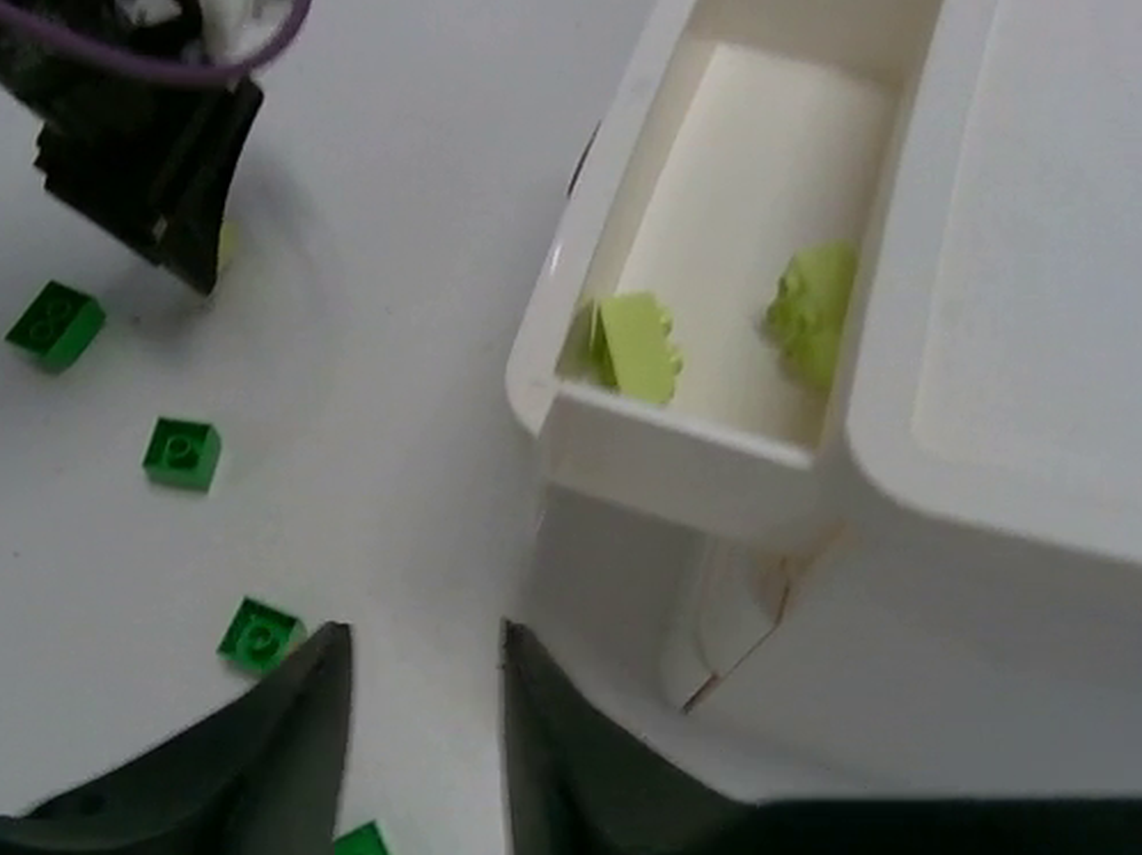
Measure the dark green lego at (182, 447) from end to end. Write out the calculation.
Actual size ≈ 3.7 cm
Edge pixels: (175, 488), (188, 422)
Size in the image = √((188 − 175)² + (488 − 422)²) = 67 px
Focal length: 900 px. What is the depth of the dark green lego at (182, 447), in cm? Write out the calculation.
Distance = focal length × actual size ÷ size in the image = 900 × 3.7 ÷ 67 = 49.7 cm
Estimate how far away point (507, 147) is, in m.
0.581
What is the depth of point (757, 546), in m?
0.281
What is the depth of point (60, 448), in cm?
50.7
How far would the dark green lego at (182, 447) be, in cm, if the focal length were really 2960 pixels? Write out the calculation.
Distance = focal length × actual size ÷ size in the image = 2960 × 3.7 ÷ 67 = 163.5 cm
